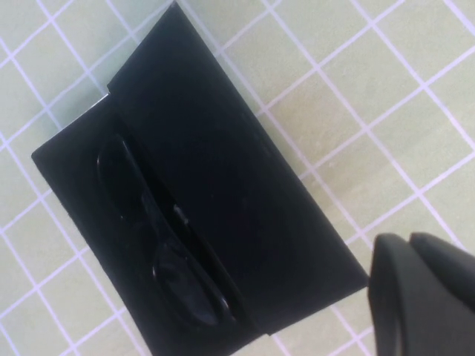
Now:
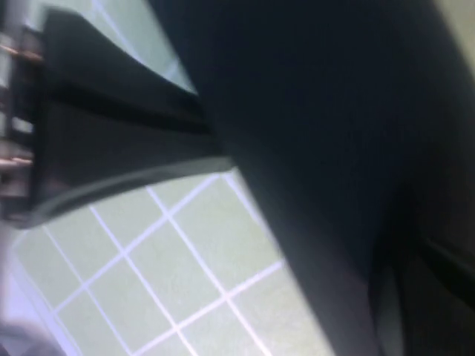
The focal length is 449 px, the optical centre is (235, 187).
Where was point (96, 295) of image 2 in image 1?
out of view
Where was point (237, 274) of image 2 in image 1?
[82, 327]
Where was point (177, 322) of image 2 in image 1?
out of view
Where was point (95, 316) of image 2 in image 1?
out of view
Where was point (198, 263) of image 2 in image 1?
[55, 321]
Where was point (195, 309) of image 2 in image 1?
out of view
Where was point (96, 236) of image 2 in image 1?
out of view
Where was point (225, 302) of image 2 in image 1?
[72, 349]
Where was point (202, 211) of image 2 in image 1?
[62, 283]
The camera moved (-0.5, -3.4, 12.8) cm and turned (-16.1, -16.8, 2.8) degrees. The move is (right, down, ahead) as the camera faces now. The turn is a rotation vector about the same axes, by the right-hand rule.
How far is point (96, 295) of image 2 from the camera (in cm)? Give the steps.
Match in image 1: out of view, so can't triangulate
Depth ≈ 25.4 cm
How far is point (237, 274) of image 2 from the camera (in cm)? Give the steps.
Match in image 1: (82, 327)
Lens distortion: small
Corrected for the turn = (82, 327) rotated by (16.1, 16.8, -2.8) degrees = (227, 196)
Disparity in y = 196 − 274 = -78 px
Pixels from centre = 196 − 187 = 9 px
Depth = (focal length × move down − pixels from centre × move ahead) ÷ disparity = (449 × (-3.4) − 9 × 12.8) ÷ (-78) = (-1526.6 − 115.2) ÷ (-78) = -1641.8 ÷ (-78) = 21.0 cm
